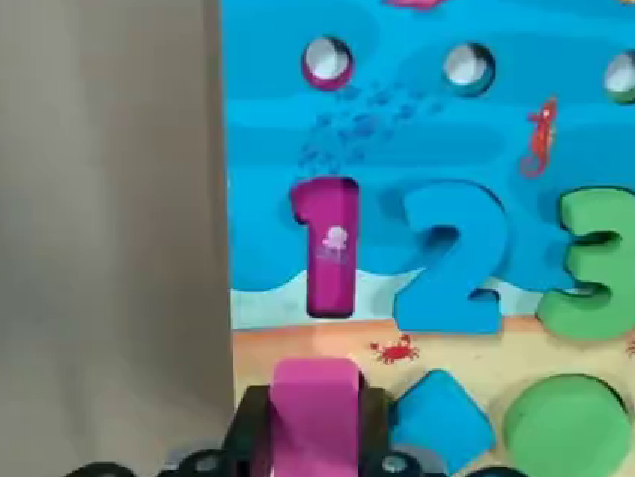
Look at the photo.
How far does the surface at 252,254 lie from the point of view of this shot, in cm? 15.0 cm.
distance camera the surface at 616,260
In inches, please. It's roughly 5.4 in from the lens.
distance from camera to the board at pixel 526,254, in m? The board at pixel 526,254 sits about 0.144 m away.
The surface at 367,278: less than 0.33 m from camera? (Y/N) Y
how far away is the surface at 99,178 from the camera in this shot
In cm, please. Its depth is about 15.3 cm.
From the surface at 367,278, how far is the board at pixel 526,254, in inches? It's about 1.6 in.
